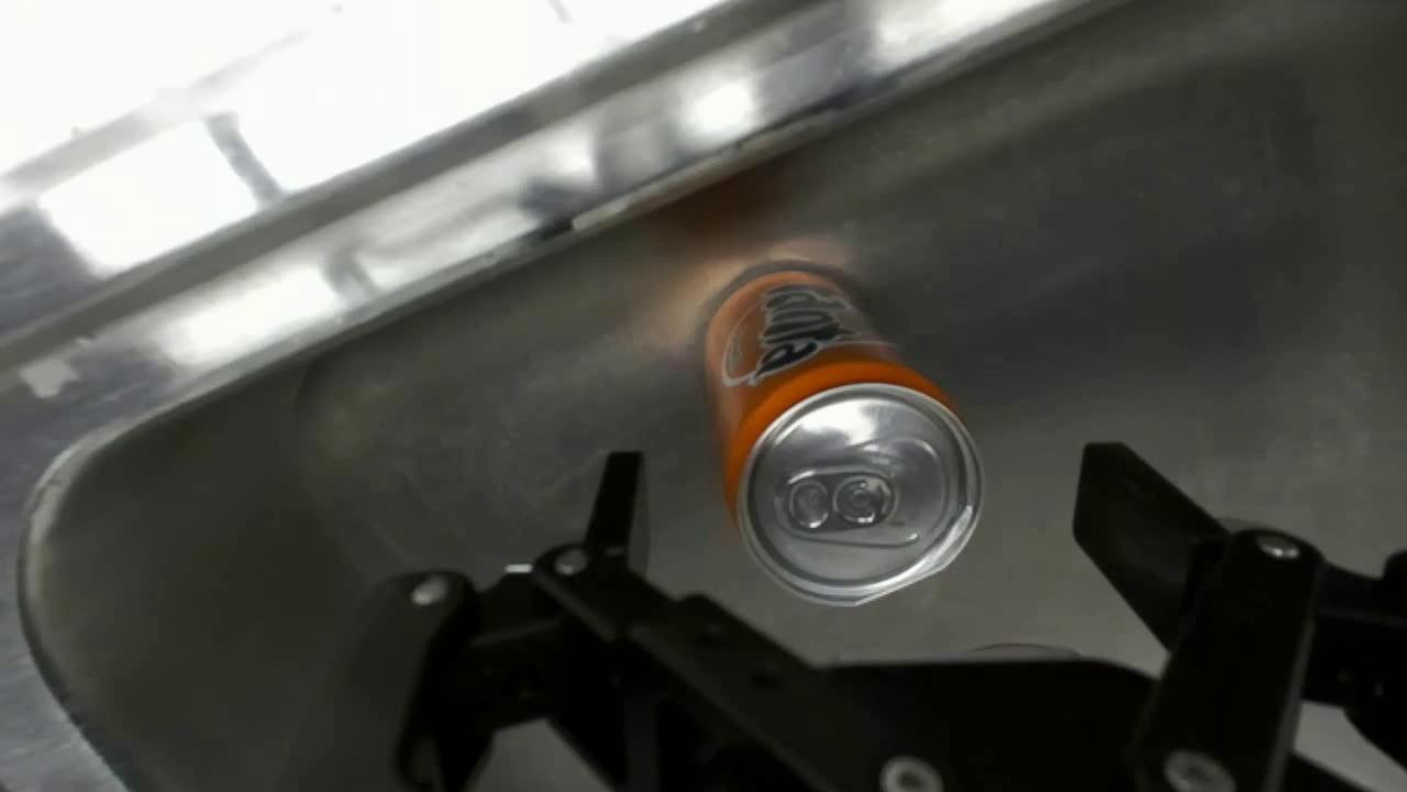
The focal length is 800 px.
Operator: Please report the distance between the lens and the can. In cm, please. Digits only.
Robot: 17.0
Operator: Confirm or deny: the can is wider than 10 cm. Answer yes or no.
Robot: No.
